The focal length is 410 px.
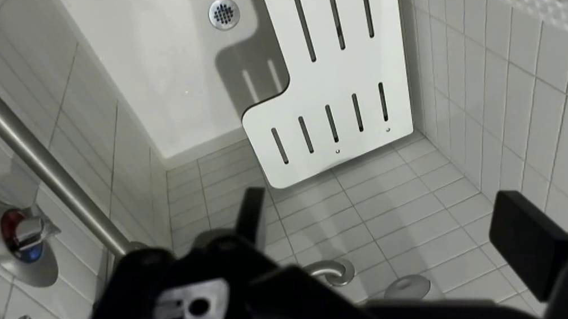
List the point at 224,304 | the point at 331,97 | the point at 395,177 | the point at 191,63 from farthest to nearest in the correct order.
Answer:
the point at 191,63 → the point at 395,177 → the point at 331,97 → the point at 224,304

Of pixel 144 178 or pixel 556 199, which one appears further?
pixel 144 178

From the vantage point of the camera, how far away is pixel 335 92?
118.7 cm

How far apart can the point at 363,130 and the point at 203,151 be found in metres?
0.689

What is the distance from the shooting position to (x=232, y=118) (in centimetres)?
165.9

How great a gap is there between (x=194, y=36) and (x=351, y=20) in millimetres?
619

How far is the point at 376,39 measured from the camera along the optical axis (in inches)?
43.95

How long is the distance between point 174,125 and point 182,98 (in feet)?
0.378

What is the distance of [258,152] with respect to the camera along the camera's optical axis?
1244 mm

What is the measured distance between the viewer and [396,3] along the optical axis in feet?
3.500

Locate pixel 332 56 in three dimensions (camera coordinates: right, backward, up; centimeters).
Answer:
(13.0, -111.1, 27.7)

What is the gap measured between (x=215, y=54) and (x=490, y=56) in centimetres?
95.3

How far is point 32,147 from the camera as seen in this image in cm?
67.3

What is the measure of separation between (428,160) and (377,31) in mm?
459

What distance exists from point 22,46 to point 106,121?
0.339 m

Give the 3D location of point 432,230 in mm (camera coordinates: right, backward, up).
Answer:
(409, -1127, -195)

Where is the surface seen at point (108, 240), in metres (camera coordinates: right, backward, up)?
(-0.334, -0.807, -0.154)

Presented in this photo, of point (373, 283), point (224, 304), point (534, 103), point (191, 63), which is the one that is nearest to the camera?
point (224, 304)

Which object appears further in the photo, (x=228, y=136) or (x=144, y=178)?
(x=228, y=136)

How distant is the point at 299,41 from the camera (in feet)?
3.480

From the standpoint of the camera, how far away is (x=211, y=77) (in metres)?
1.546

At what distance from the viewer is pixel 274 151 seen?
1.262 m

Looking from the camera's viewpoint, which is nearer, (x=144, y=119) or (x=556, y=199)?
(x=556, y=199)
